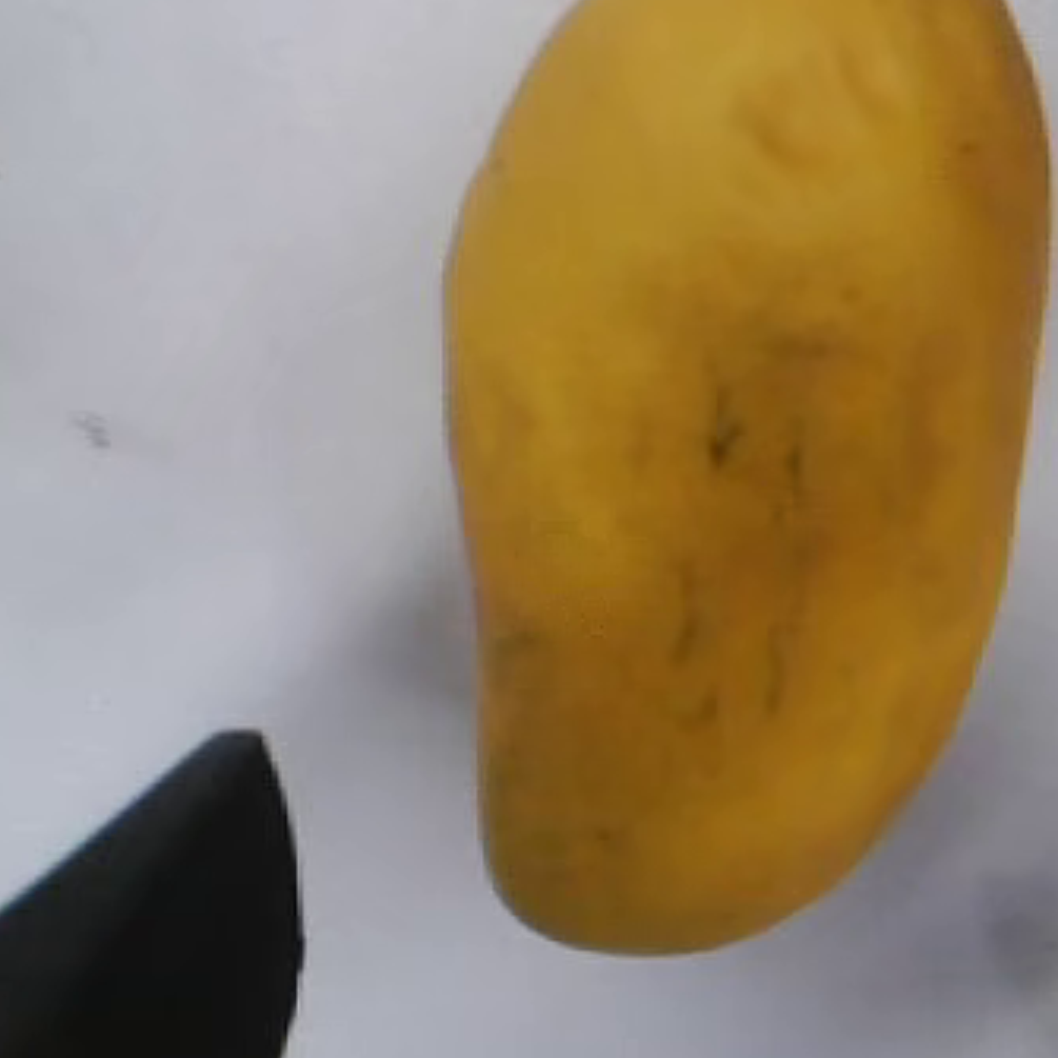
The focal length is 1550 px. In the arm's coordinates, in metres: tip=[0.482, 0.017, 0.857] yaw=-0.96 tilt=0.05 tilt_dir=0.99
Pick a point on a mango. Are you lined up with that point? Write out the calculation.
Mango: pixel (746, 371)
Where the gripper would land: (709, 665)
Error right in the image ≈ 0.003 m
Error up in the image ≈ 0.029 m
Image right, in the arm's axes = (cos(yaw), sin(yaw)) = (cos(-0.96), sin(-0.96)) = (0.574, -0.819)
Image up, in the arm's axes = (-sin(yaw), cos(yaw)) = (0.819, 0.574)
Move = error right · image right + error up · image up = 0.003 · (0.574, -0.819) + 0.029 · (0.819, 0.574) = (0.025, 0.014) m
Target = tip + move = (0.482, 0.017) + (0.025, 0.014) = (0.507, 0.031) m
Length of the move = √(0.025² + 0.014²) = 0.029 m
Lined up (within 0.02 m)? 0.029 ≥ 0.02, so no
